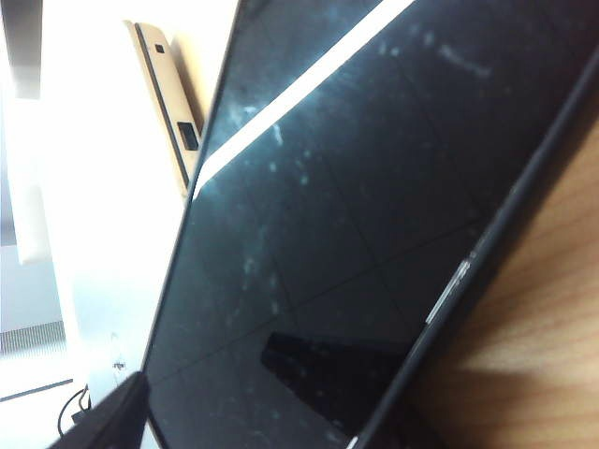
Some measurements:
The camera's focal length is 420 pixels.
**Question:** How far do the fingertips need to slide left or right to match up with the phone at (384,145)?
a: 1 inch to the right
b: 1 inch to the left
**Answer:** a

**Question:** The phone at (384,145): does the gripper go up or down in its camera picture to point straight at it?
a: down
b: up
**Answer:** b

